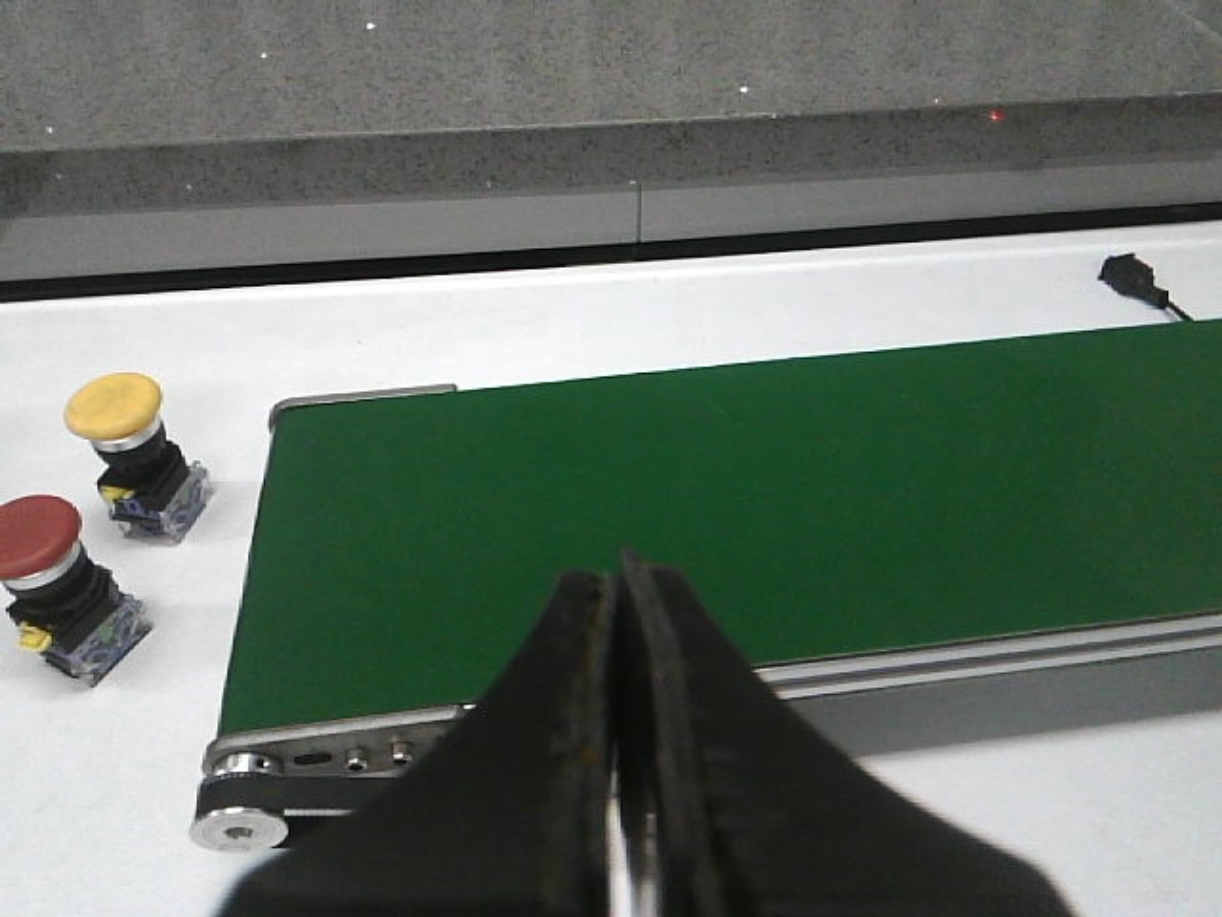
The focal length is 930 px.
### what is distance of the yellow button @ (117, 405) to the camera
The camera is 15.5in from the yellow button @ (117, 405).

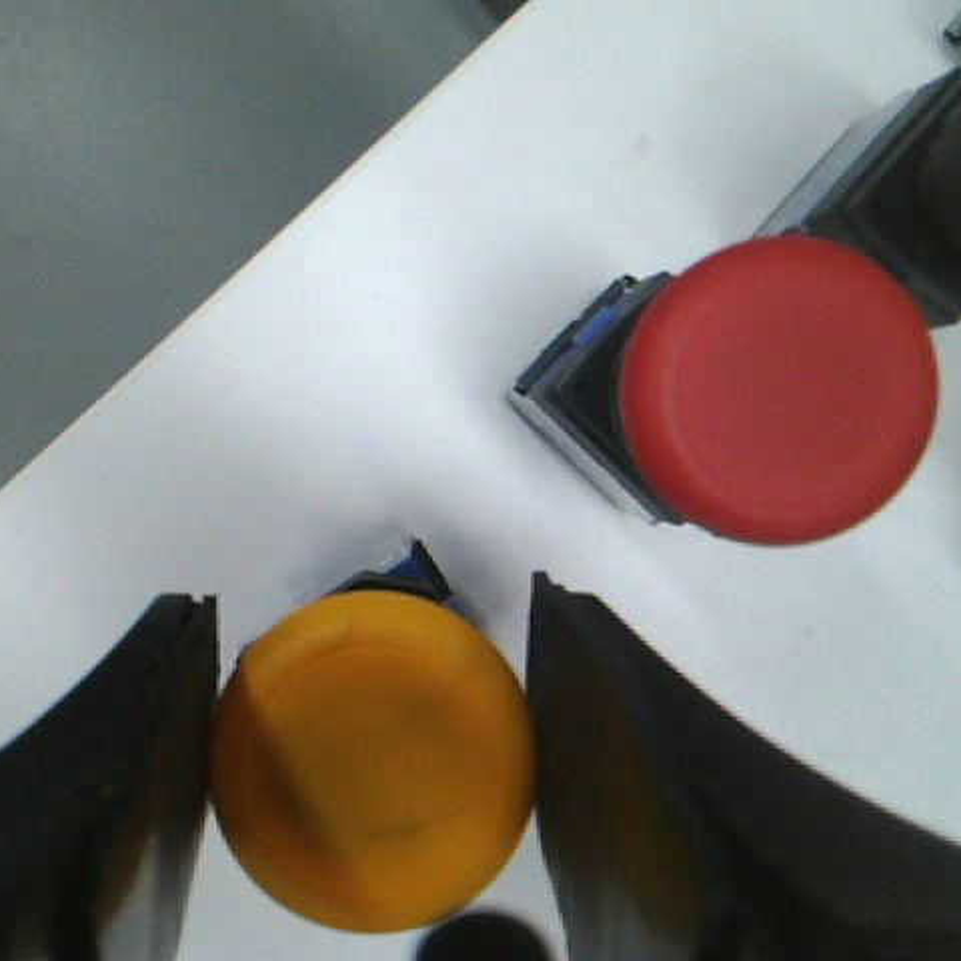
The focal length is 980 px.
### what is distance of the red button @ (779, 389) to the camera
The camera is 4.7in from the red button @ (779, 389).

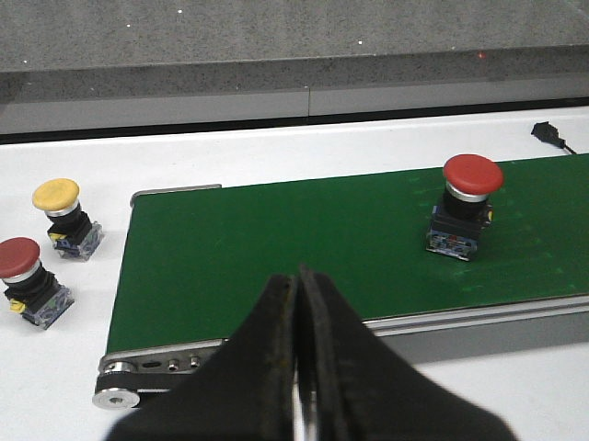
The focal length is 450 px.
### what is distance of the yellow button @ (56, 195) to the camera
The camera is 15.4in from the yellow button @ (56, 195).

